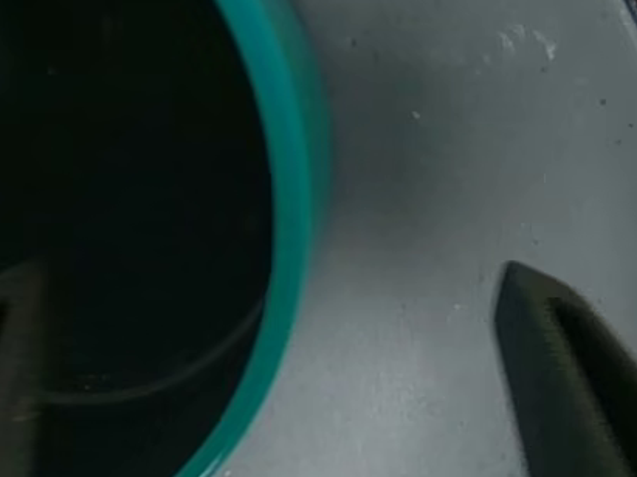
What's the z-distance of the spot at (x=467, y=240) from the camera?
19.4 centimeters.
From the camera, how far is the surface at (x=326, y=253)?
20.0 centimeters.
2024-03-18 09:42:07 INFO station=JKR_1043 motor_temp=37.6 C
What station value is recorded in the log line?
JKR_1043
Which one is more in the foreground, the surface at (x=186, y=355) or the surface at (x=628, y=20)?
The surface at (x=628, y=20).
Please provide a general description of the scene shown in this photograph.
The photograph shows a close view of a round object with a teal rim and a very dark interior, set against a grey surface with small specks and marks. Dark, blurred gripper fingers are partly visible at the left and right edges.
I'd like the distance from the camera to the surface at (x=239, y=229).
20.0 centimeters.
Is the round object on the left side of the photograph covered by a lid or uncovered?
The round object is uncovered.
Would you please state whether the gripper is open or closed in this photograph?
The gripper is open, with its two fingers well apart.
